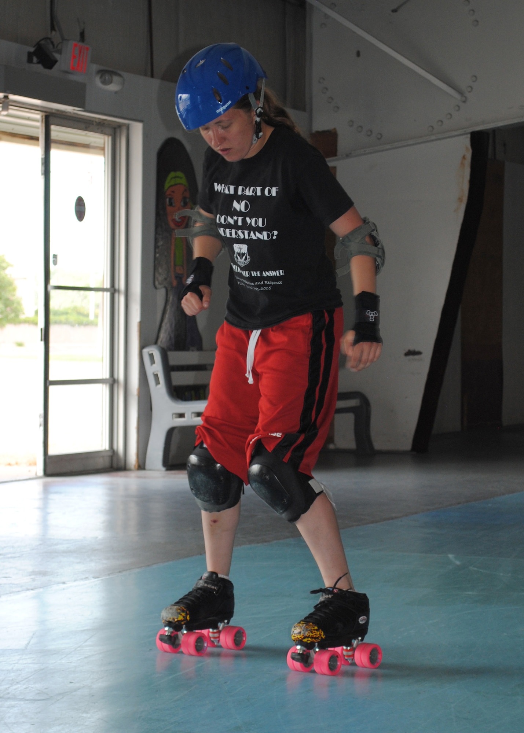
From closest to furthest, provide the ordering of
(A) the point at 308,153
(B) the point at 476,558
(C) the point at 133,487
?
(A) the point at 308,153
(B) the point at 476,558
(C) the point at 133,487

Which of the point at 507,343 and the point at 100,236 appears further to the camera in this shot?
the point at 507,343

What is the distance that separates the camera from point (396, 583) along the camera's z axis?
2979mm

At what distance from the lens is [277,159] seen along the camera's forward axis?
2217mm

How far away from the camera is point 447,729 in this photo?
1.74m

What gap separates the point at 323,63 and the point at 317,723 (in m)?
7.07

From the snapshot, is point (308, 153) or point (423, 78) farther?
point (423, 78)

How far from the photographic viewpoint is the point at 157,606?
2676 millimetres

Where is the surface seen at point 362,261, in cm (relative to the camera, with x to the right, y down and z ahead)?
(26, -27, 221)

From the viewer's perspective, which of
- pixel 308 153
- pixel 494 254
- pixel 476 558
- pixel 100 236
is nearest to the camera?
pixel 308 153

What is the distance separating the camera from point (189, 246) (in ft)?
22.5

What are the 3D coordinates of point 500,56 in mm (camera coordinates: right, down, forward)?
(1808, -2348, 6496)

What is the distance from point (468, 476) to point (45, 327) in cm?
316

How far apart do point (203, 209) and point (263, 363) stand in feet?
1.78

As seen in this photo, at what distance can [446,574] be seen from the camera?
10.3 feet

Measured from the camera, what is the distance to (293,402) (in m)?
2.18

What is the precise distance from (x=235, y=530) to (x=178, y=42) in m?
5.45

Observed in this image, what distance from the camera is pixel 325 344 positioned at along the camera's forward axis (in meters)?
2.26

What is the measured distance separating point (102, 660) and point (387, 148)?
5995mm

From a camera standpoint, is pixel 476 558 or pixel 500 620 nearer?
pixel 500 620

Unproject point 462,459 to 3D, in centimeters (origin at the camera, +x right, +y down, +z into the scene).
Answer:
(160, 74, 684)

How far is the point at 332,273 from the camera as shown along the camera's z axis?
2.38 m

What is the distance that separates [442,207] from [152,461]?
3126 millimetres
